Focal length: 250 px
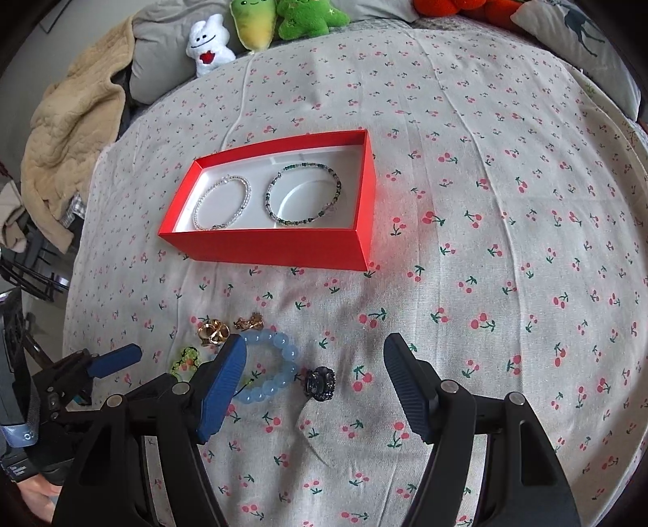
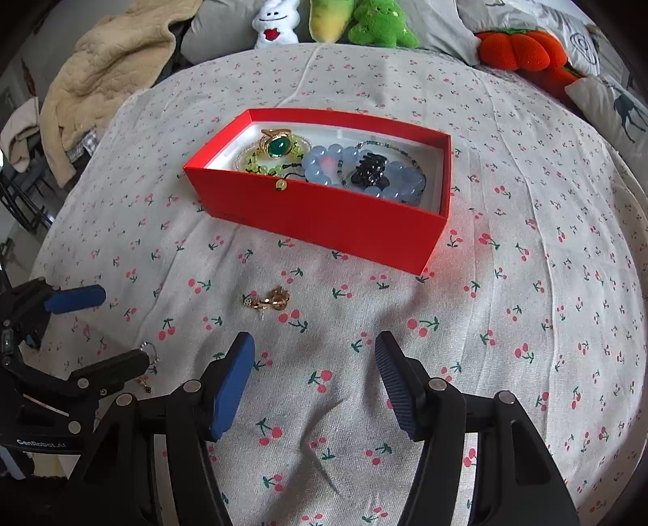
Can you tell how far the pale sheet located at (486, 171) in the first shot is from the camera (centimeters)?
17.5 cm

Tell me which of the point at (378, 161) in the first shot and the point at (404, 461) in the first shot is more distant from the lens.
the point at (378, 161) in the first shot

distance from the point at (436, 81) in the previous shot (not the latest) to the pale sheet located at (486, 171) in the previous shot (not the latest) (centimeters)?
17.8 cm

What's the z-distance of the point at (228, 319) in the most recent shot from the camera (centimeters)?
15.6 cm

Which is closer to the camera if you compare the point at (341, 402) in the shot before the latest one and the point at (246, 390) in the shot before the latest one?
the point at (341, 402) in the shot before the latest one

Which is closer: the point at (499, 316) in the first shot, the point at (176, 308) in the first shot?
the point at (499, 316) in the first shot

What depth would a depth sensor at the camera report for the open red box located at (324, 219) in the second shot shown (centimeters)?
14.6 cm

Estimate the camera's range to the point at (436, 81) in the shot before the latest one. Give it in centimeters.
23.4 cm

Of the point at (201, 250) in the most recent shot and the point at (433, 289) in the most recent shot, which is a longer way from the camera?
the point at (201, 250) in the most recent shot

